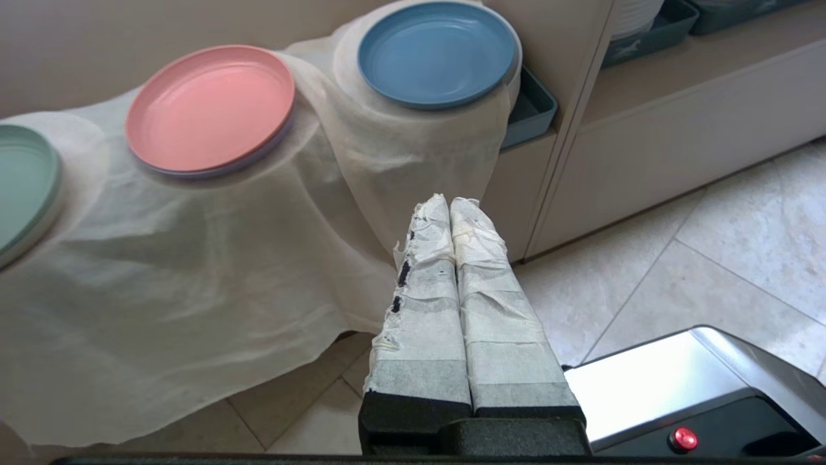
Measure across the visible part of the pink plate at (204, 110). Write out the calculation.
True size ≈ 19.6 cm
Opposite edges: (126, 134), (293, 83)
Size in the image = √((293 − 126)² + (134 − 83)²) = 175 px
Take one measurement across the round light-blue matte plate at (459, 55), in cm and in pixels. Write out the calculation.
True size ≈ 19.7 cm
Opposite edges: (358, 55), (514, 55)
Size in the image = 514 − 358 = 156 px
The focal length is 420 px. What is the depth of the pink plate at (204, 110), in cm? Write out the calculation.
Depth = focal length × true size ÷ size in the image = 420 × 19.6 ÷ 175 = 47.0 cm
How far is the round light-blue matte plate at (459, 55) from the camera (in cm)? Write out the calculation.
Depth = focal length × true size ÷ size in the image = 420 × 19.7 ÷ 156 = 53.0 cm
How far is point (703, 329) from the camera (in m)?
0.584
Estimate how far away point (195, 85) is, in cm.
52.2
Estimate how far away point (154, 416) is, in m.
0.487
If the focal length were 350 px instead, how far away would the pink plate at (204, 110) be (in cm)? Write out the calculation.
Depth = focal length × true size ÷ size in the image = 350 × 19.6 ÷ 175 = 39.2 cm
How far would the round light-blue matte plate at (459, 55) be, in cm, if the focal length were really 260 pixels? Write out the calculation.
Depth = focal length × true size ÷ size in the image = 260 × 19.7 ÷ 156 = 32.8 cm
